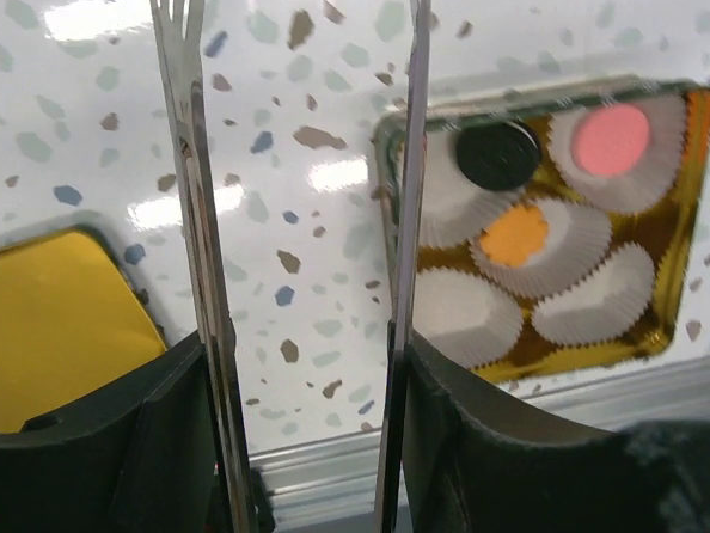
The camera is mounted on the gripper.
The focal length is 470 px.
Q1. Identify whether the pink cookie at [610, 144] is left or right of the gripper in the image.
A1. Right.

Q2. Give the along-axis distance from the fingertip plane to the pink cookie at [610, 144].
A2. 15.3 cm.

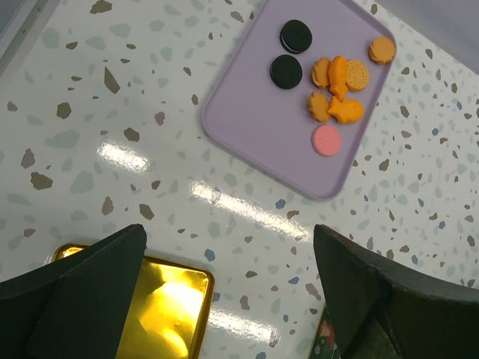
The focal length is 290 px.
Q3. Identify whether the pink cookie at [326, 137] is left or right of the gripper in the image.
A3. Right.

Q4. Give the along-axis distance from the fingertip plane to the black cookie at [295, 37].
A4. 34.2 cm.

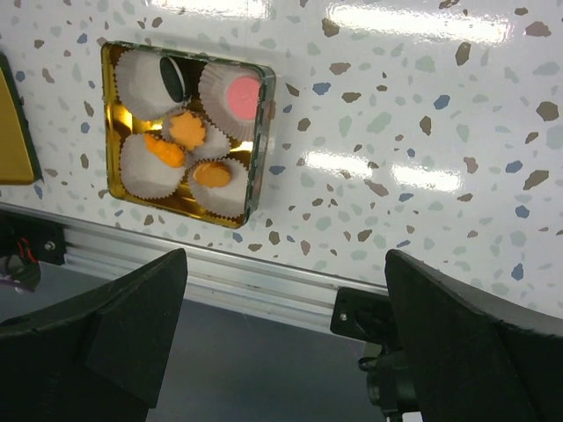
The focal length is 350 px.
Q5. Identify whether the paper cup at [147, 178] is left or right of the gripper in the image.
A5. Left.

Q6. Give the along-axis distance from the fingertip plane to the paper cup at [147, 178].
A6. 23.3 cm.

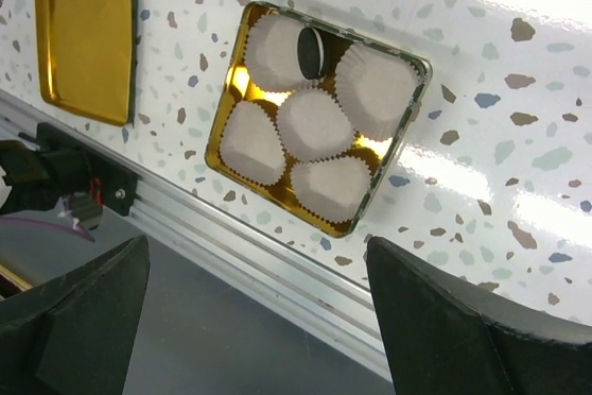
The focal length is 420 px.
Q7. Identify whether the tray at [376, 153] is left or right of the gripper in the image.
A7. Right.

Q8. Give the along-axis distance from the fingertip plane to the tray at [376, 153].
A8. 18.8 cm.

